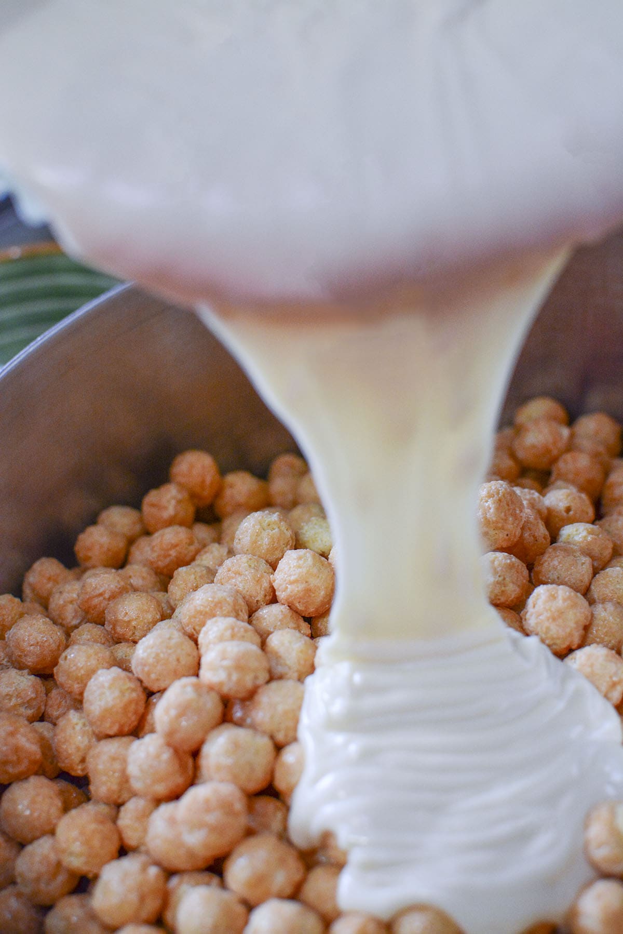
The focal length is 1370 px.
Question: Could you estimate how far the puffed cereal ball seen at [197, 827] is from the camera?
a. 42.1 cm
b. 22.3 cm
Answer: b.

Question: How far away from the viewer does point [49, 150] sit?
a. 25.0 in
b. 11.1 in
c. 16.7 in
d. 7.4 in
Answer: d.

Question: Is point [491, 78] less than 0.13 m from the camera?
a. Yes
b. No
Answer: b.

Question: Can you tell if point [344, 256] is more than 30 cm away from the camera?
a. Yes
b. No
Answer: b.

